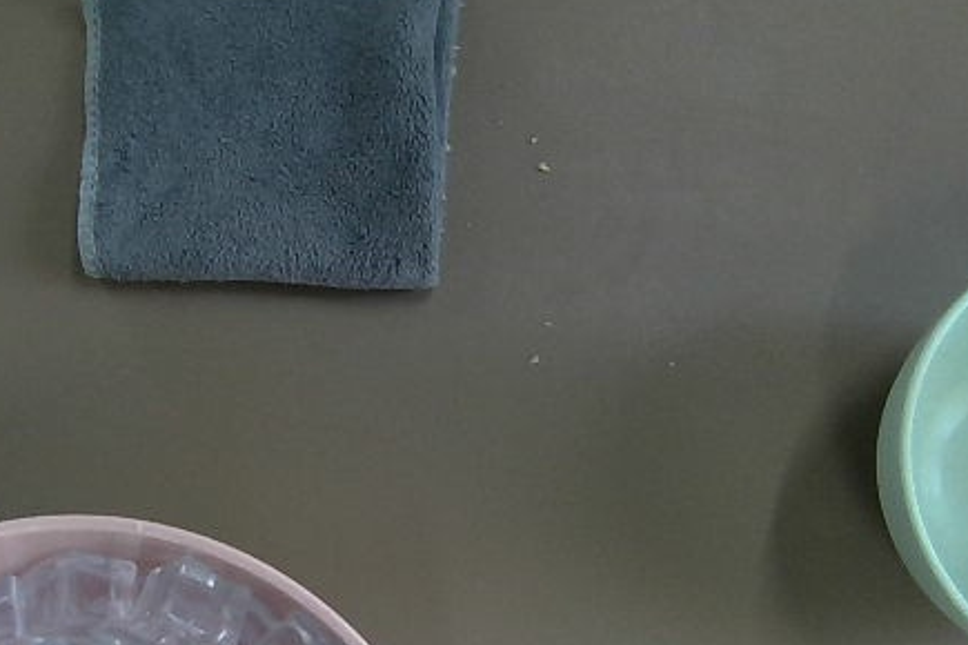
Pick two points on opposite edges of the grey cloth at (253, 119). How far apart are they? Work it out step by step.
Actual size: about 12.4 cm
Edge pixels: (88, 128), (446, 110)
Apparent size = sqrt((446 - 88)^2 + (128 - 110)^2) = 358 px
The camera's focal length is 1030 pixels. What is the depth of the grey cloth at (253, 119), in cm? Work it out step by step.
Depth = focal length * actual size / apparent size = 1030 * 12.4 / 358 = 35.7 cm
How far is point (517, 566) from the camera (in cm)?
34.7
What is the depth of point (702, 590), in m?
0.345
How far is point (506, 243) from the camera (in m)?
0.359
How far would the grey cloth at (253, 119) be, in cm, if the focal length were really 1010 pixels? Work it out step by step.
Depth = focal length * actual size / apparent size = 1010 * 12.4 / 358 = 35.0 cm
